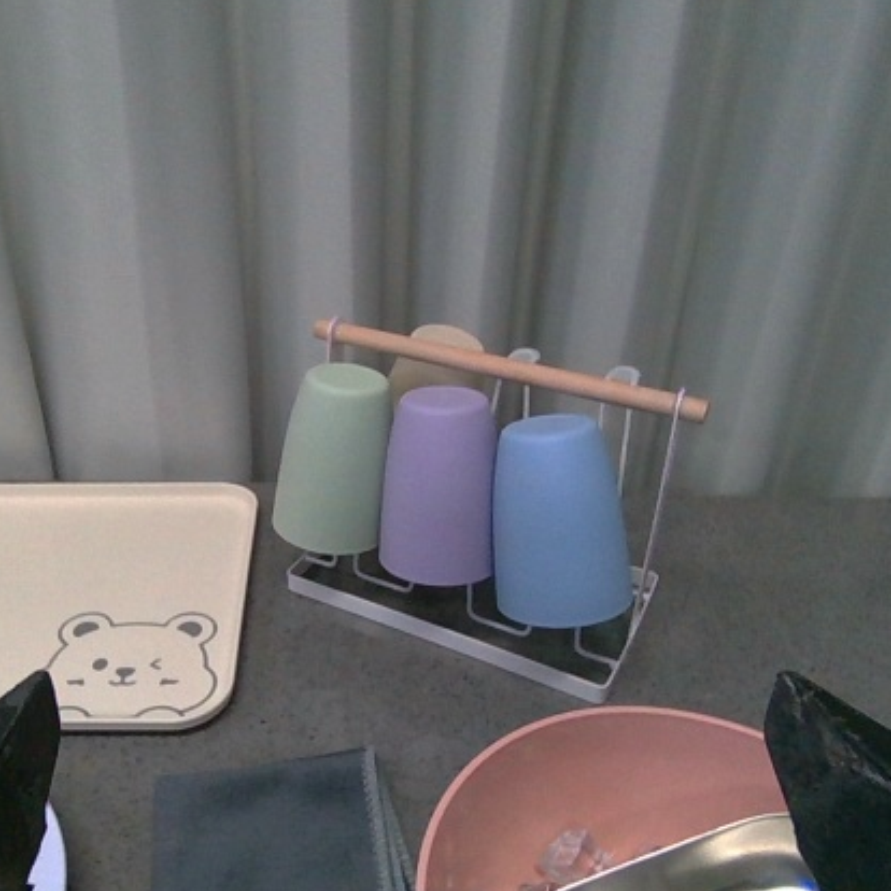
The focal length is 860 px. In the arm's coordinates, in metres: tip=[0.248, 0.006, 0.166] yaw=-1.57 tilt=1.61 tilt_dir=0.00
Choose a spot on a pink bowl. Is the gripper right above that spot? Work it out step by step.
Pink bowl: pixel (541, 782)
Going straight down, the gripper lands: below the picture
Gap right in the picture ≈ 0.079 m
Gap up in the picture ≈ 0.194 m
Picture right, in the arm's axes = (cos(yaw), sin(yaw)) = (cos(-1.57), sin(-1.57)) = (0.001, -1.000)
Picture up, in the arm's axes = (-sin(yaw), cos(yaw)) = (1.000, 0.001)
Move = gap right · picture right + gap up · picture up = 0.079 · (0.001, -1.000) + 0.194 · (1.000, 0.001) = (0.194, -0.079) m
Goal = tip + move = (0.248, 0.006) + (0.194, -0.079) = (0.442, -0.073) m
Distance to move = √(0.194² + (-0.079)²) = 0.209 m
Lined up (within 0.02 m)? 0.209 ≥ 0.02, so no
